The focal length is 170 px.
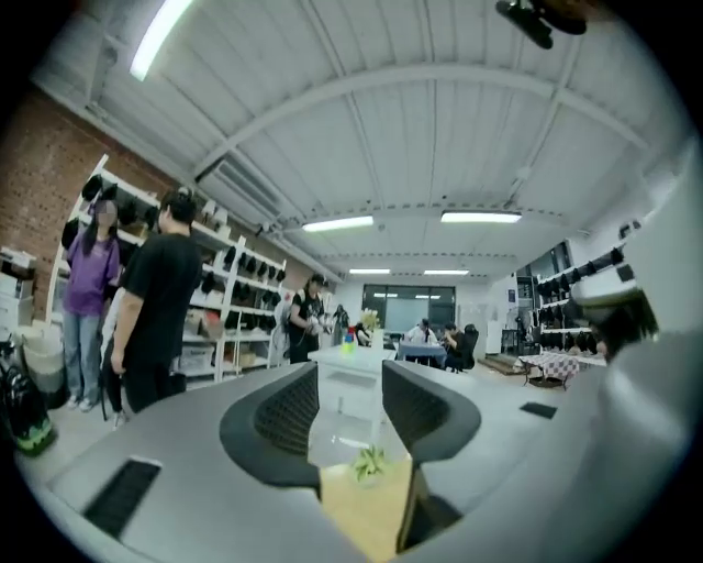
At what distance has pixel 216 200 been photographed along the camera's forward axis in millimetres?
2129

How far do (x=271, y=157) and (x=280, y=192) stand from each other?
59.0 cm

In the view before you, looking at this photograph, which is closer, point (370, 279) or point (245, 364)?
point (245, 364)

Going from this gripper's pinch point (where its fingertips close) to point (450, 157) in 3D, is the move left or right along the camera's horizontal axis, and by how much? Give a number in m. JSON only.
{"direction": "right", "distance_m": 1.188}

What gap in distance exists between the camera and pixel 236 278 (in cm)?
208.0

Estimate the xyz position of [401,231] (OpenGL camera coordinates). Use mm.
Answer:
(1091, 1068, -3337)

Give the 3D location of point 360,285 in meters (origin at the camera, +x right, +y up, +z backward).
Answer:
(0.394, -0.116, -5.840)

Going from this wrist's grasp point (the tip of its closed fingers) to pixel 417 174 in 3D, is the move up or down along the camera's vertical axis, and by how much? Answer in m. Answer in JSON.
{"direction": "up", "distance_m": 1.470}

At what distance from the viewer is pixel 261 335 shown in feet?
8.331

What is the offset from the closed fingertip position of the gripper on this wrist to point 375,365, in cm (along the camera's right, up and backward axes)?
(16.7, -52.4, -95.9)

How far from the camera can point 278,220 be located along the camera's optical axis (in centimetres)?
318.2

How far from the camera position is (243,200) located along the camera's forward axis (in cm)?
217.5

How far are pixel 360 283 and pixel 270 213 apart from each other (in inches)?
154.72

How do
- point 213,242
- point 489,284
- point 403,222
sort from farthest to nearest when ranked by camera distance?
1. point 489,284
2. point 403,222
3. point 213,242

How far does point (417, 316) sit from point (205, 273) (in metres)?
5.545

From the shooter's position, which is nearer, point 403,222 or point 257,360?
point 257,360

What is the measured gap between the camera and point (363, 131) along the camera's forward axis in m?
1.399

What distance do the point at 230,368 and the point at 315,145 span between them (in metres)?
3.099

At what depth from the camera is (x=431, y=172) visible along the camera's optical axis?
1791 mm

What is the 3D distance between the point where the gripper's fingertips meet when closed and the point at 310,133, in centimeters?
222.1

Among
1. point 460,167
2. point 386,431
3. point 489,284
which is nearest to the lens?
point 386,431

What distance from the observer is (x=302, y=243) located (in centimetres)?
439.9

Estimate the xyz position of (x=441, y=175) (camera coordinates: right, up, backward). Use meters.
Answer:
(1.201, 1.406, -1.806)

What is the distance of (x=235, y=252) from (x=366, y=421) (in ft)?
8.704

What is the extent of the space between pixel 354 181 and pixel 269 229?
186.2cm

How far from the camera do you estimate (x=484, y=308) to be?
14.976 ft

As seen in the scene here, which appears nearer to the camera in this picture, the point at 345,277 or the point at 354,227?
the point at 354,227
